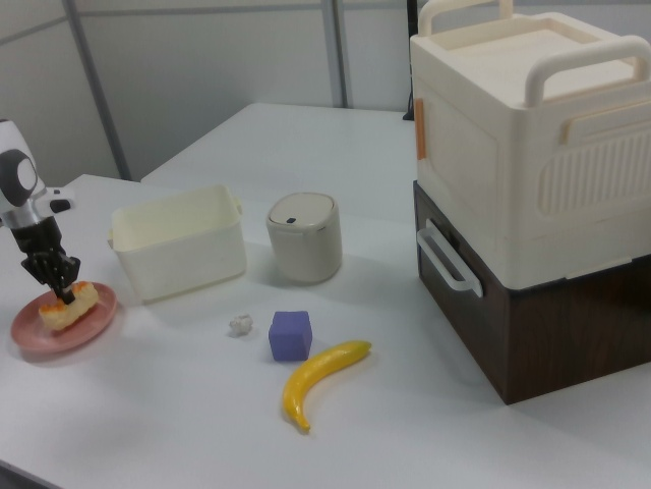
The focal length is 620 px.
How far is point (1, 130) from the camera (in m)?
1.003
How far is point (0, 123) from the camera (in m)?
1.007
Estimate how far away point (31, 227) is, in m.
1.100
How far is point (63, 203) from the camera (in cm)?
108.9
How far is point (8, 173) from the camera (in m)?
0.953
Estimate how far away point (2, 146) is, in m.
0.986
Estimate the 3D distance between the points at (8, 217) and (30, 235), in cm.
4.7
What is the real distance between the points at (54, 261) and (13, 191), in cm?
20.2
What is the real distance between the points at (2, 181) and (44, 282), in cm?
28.6
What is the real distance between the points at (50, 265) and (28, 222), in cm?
9.7
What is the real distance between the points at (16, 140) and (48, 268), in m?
0.242
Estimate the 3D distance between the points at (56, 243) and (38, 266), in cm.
6.7
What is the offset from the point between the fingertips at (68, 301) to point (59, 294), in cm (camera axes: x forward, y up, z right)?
-1.4, 1.3, -1.2
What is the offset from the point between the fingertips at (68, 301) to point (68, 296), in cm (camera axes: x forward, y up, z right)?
-1.9, 0.9, 0.8
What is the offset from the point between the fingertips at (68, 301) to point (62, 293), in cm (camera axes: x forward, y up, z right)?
-2.4, 1.6, -0.2
